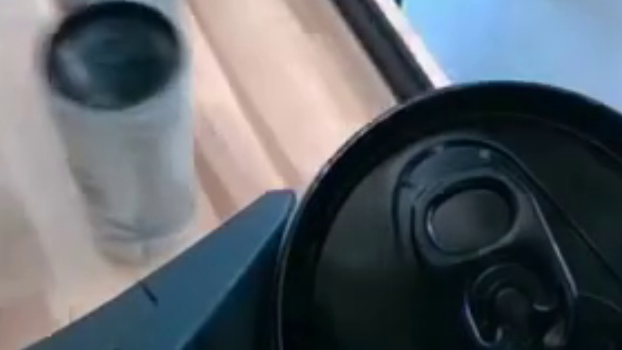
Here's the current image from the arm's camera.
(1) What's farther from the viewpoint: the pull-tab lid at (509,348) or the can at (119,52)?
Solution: the can
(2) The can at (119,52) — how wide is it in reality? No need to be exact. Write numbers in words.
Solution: two inches
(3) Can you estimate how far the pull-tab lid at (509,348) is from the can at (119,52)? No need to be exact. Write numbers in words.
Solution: ten inches
